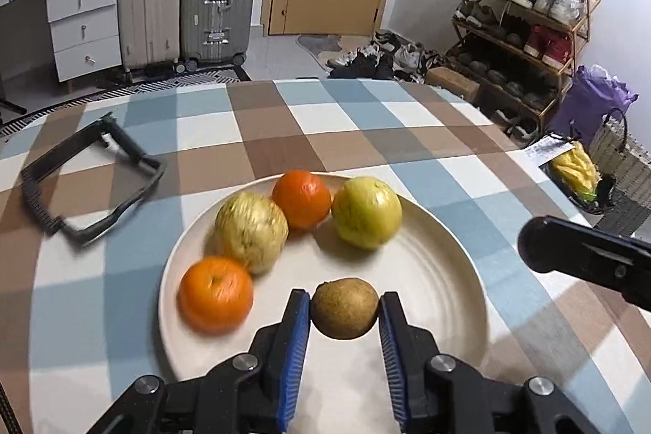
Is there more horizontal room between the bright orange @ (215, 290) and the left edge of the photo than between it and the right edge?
no
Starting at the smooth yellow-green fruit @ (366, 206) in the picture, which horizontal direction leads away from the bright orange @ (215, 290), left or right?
right
